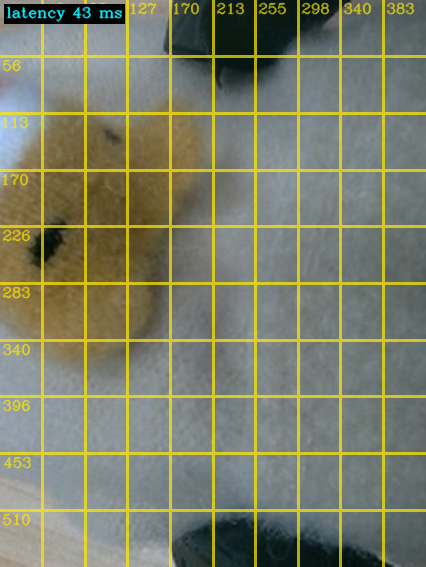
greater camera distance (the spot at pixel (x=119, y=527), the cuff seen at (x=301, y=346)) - the spot at pixel (x=119, y=527)
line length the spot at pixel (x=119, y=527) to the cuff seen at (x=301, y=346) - 61 millimeters
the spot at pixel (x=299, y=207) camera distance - 80 millimeters
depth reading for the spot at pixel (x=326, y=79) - 87 millimeters
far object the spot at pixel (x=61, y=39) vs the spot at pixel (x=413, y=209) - the spot at pixel (x=61, y=39)
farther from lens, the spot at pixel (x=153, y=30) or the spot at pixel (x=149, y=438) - the spot at pixel (x=153, y=30)
